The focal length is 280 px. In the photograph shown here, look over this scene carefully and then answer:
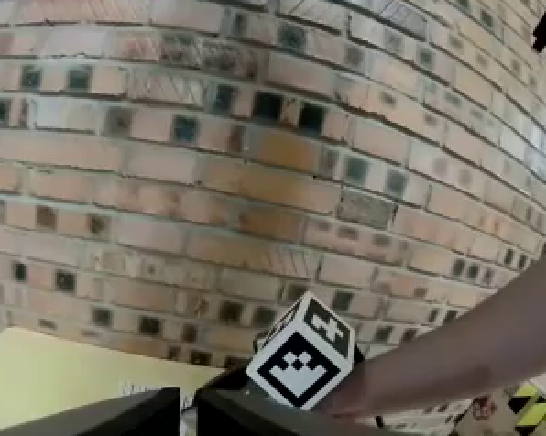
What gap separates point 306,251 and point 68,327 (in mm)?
488

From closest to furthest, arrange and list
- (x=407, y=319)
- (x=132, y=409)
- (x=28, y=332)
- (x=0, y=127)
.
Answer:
(x=132, y=409) < (x=0, y=127) < (x=28, y=332) < (x=407, y=319)

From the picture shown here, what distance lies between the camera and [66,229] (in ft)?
1.263

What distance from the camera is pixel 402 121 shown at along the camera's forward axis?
1.666ft

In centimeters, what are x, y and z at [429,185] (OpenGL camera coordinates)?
(30.8, 6.7, -55.0)

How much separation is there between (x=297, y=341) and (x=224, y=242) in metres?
0.276

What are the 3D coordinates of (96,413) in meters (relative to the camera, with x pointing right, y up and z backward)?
(-0.051, -0.060, -0.059)

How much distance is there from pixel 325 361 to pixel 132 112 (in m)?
0.421

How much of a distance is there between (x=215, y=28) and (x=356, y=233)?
417mm

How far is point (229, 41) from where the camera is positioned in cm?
40.7

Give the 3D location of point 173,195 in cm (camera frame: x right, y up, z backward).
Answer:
(-15.8, 4.0, -42.7)

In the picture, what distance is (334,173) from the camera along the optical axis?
49.1 cm

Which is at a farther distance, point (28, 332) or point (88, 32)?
point (28, 332)

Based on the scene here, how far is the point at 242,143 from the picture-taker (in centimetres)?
44.2

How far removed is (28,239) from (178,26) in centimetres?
44.8

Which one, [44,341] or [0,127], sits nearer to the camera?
[0,127]

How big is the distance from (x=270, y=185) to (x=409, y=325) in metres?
0.458

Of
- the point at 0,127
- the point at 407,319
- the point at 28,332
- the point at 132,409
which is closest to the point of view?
the point at 132,409

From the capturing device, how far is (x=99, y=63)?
35.7cm

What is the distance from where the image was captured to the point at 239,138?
0.439m

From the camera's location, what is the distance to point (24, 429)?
3.9cm

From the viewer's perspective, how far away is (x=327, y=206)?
19.67 inches
